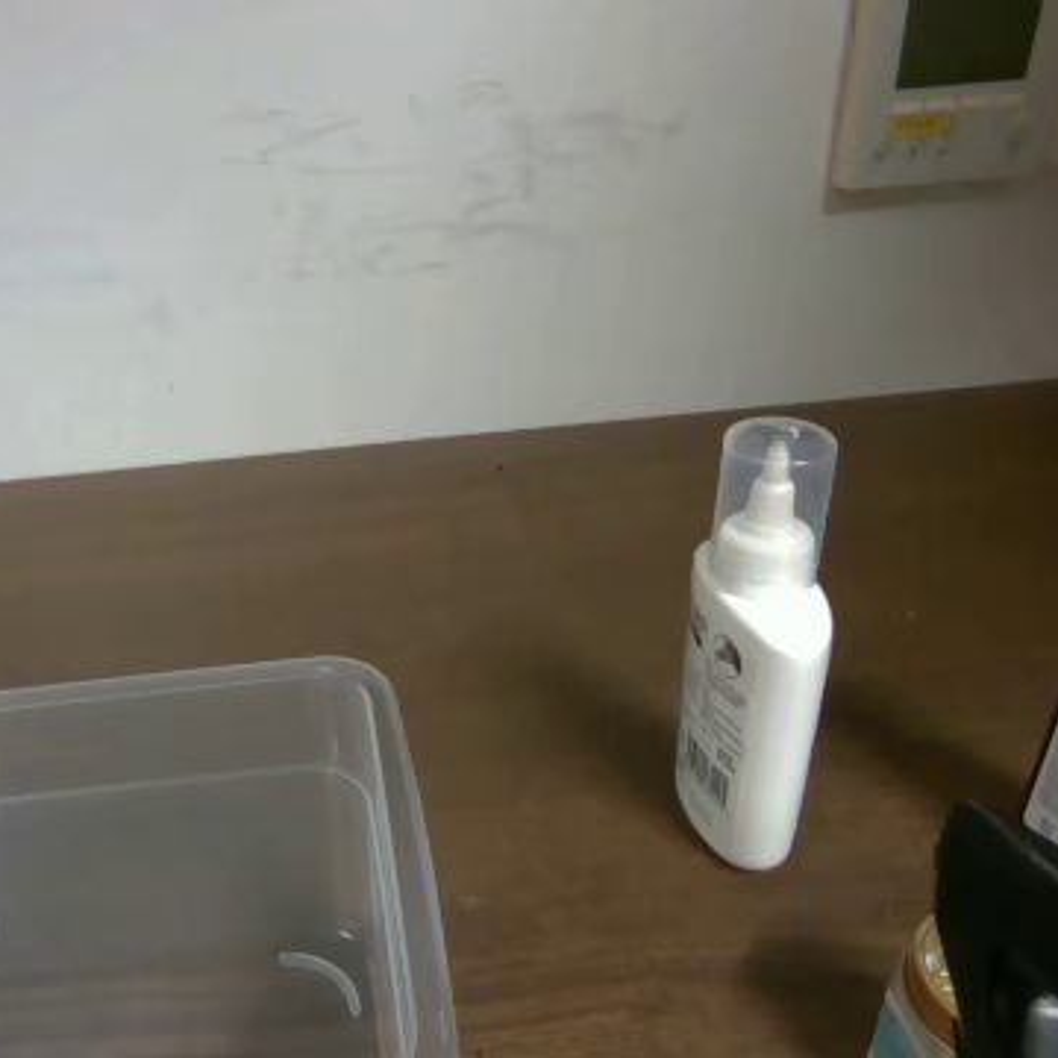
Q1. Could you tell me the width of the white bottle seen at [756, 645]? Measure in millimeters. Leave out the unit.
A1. 39

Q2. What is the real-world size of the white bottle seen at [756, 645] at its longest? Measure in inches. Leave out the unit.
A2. 5.6

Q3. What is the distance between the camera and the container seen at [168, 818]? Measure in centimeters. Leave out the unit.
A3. 27.4

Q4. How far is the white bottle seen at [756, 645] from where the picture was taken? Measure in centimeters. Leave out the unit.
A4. 26.8

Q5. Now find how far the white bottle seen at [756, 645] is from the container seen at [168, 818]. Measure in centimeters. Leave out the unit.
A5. 17.5

